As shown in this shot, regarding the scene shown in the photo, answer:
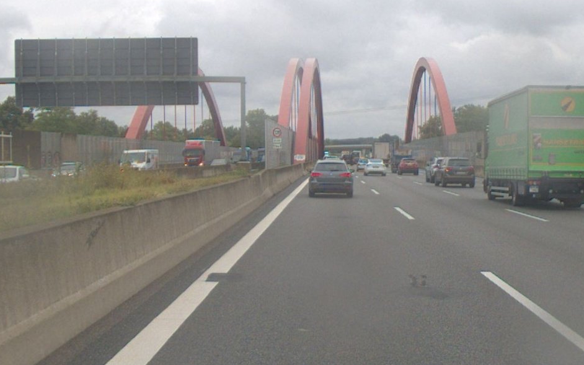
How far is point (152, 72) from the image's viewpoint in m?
77.7

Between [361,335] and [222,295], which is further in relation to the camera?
[222,295]

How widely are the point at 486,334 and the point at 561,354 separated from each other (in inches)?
43.2

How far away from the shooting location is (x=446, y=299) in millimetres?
11126

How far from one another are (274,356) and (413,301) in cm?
329

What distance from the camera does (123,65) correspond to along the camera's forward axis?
255 ft

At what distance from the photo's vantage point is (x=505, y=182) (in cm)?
3609

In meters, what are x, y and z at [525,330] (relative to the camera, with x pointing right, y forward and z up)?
(2.12, 9.04, -1.29)

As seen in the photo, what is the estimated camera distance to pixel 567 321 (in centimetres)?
945

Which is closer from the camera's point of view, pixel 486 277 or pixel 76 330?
pixel 76 330

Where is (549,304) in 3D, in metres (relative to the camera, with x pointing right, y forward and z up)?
(2.74, 10.53, -1.24)

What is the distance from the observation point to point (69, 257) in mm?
8837

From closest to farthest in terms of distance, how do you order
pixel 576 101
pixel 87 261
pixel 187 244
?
pixel 87 261 → pixel 187 244 → pixel 576 101

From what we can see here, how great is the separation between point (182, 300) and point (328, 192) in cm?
2619

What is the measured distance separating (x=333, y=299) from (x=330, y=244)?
23.4 feet

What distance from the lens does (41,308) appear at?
309 inches

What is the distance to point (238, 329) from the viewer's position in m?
9.06

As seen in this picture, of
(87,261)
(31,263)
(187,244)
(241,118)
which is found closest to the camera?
(31,263)

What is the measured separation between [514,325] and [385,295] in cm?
231

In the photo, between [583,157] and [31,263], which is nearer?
[31,263]

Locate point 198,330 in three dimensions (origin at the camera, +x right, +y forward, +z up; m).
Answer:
(-0.83, 9.01, -1.25)

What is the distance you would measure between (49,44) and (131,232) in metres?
69.2

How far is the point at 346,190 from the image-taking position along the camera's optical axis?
36.9 meters
